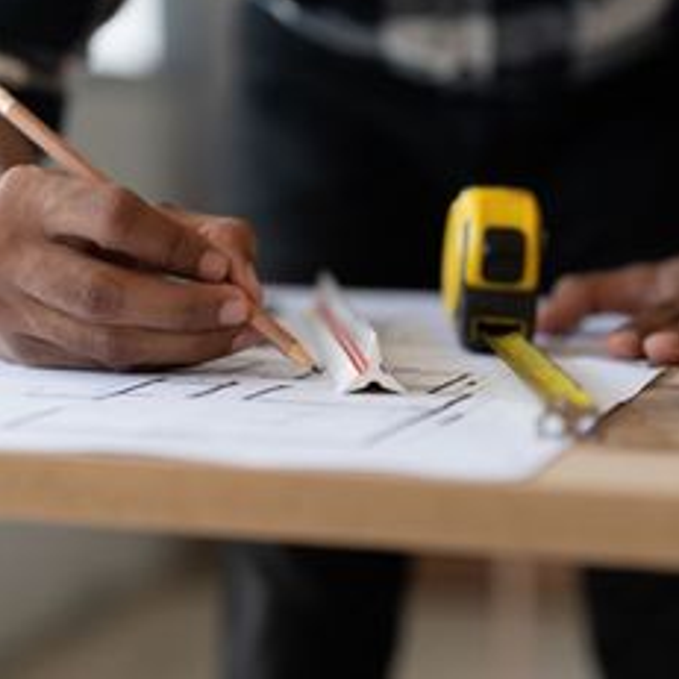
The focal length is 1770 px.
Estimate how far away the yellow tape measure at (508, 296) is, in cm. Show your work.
Edge pixels: (494, 186), (566, 434)
Real span ≈ 11.3 cm
Span in pixels = √((566 − 494)² + (434 − 186)²) = 258 px
Depth = focal length × real span ÷ span in pixels = 1770 × 11.3 ÷ 258 = 77.5 cm
